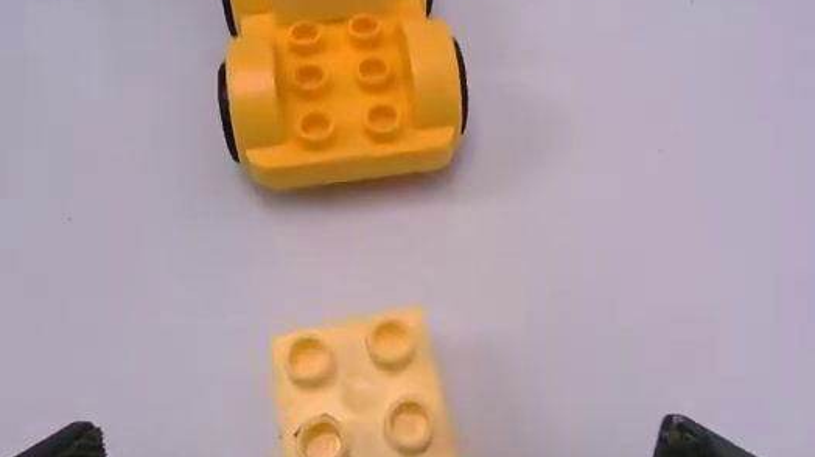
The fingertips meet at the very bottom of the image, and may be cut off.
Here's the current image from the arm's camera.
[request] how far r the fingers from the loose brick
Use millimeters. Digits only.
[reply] 17
